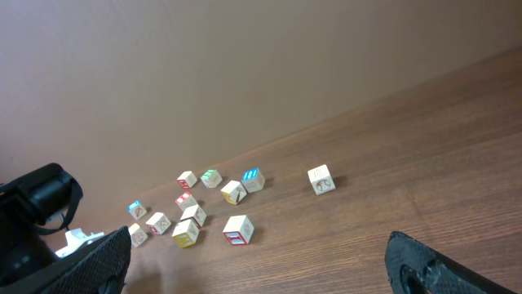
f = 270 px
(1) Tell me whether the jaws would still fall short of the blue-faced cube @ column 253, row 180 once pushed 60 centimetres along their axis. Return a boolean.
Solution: False
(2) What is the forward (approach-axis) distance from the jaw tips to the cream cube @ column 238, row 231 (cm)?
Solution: Approximately 21.1 centimetres
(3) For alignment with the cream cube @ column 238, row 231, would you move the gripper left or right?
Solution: Left
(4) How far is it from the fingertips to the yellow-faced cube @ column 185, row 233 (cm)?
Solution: Approximately 36.4 centimetres
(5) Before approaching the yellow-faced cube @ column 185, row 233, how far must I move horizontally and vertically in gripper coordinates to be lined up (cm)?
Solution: 11.9 centimetres left; 23.1 centimetres down
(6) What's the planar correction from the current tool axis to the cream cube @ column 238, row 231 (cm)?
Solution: 2.9 centimetres left; 18.7 centimetres down
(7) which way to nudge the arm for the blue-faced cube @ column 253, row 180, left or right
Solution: Left
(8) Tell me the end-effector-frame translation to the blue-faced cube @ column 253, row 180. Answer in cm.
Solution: 1.2 centimetres left; 18.0 centimetres down; 33.4 centimetres forward
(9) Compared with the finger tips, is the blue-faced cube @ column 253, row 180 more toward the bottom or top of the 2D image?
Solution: Top
